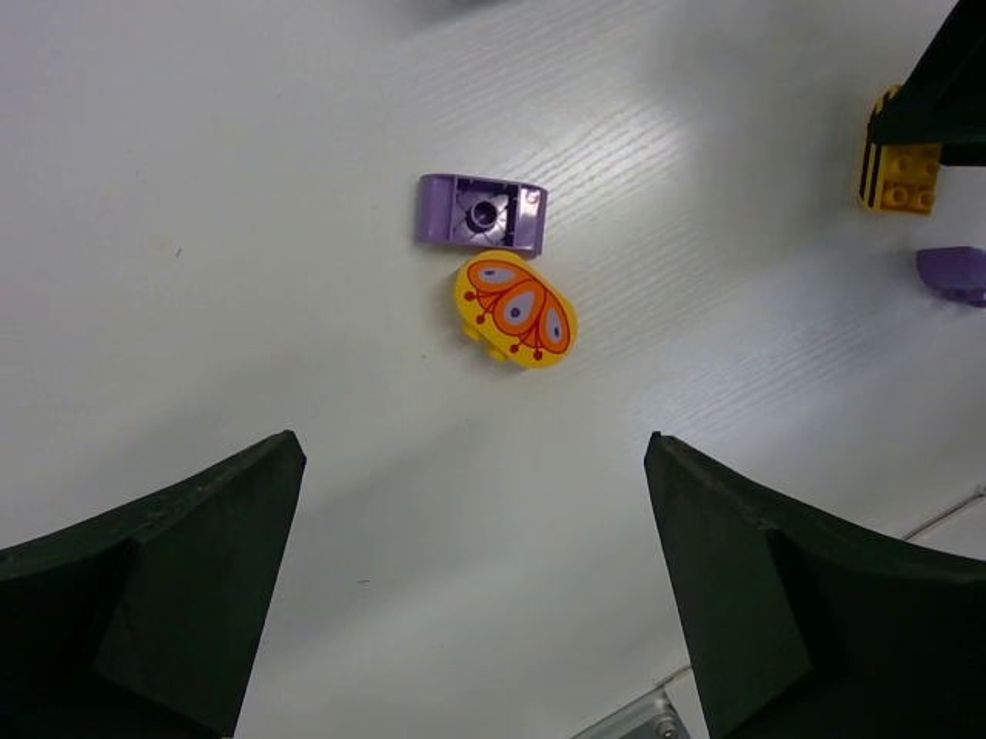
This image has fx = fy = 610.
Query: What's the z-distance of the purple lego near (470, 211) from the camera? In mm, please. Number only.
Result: 283
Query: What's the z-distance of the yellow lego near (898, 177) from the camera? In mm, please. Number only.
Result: 312
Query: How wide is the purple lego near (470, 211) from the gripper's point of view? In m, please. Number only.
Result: 0.032
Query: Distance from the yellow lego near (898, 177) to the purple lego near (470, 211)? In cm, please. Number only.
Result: 22.6
